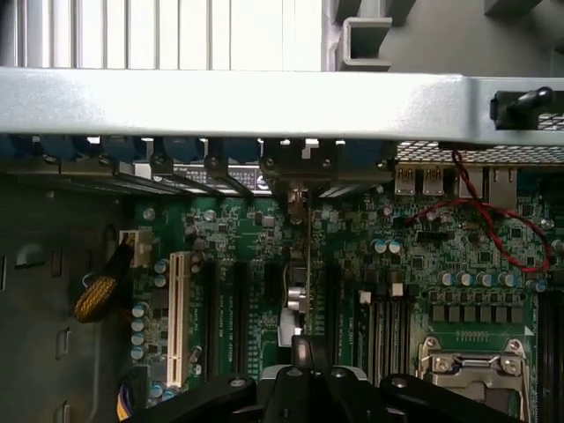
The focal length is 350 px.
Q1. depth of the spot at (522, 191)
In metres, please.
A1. about 0.232 m

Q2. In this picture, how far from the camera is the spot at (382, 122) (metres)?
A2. about 0.085 m

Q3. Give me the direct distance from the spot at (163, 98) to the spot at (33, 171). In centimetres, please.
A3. about 7.8 cm

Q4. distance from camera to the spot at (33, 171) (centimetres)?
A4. about 12.8 cm

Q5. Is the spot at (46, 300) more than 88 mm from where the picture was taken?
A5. yes

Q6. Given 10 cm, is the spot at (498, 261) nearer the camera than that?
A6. no

